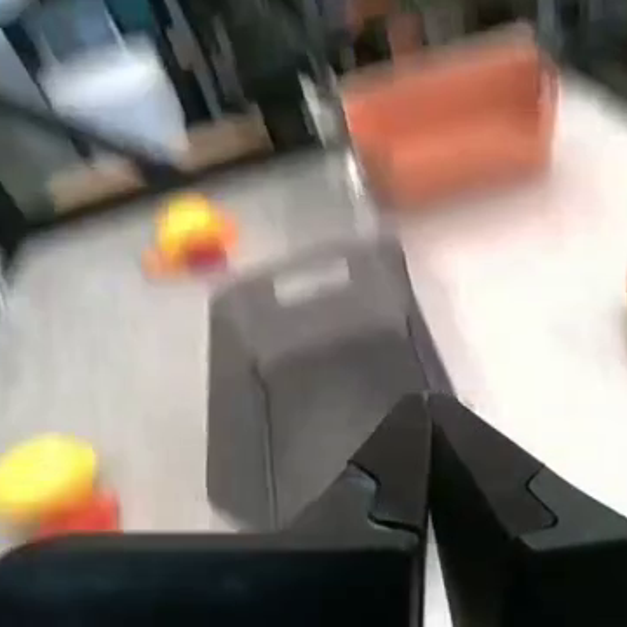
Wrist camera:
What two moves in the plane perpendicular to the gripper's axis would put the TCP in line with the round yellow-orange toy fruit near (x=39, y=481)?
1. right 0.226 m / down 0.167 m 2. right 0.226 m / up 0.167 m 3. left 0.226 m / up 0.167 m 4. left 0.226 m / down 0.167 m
4.

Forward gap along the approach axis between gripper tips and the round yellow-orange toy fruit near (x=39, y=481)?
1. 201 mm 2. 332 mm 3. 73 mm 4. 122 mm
1.

